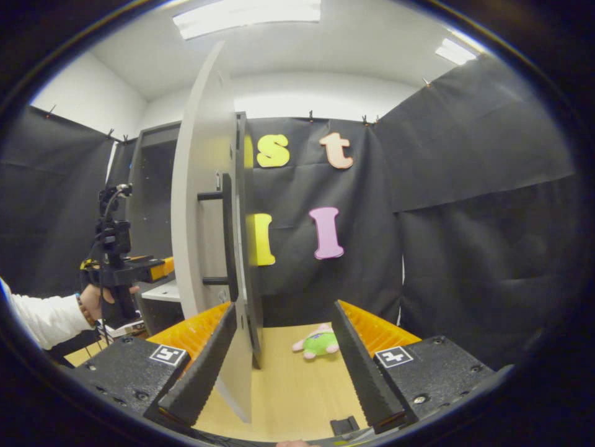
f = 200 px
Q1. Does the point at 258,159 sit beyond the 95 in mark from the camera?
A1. No.

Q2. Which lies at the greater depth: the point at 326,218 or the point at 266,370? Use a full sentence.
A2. Seen from the camera, of the point at 326,218 and the point at 266,370 the further one is the point at 326,218.

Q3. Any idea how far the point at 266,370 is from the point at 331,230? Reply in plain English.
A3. Straight-line distance, the point at 266,370 to the point at 331,230: 31.3 in.

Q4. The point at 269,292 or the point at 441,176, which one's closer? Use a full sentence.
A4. The point at 441,176 and the point at 269,292 differ in depth, and the closer of them is the point at 441,176.

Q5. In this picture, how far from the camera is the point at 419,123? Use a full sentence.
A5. Along the camera's viewing axis, the point at 419,123 is 28.8 in out.

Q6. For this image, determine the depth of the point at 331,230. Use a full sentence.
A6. From where the picture was taken, the point at 331,230 is about 40.5 in away.

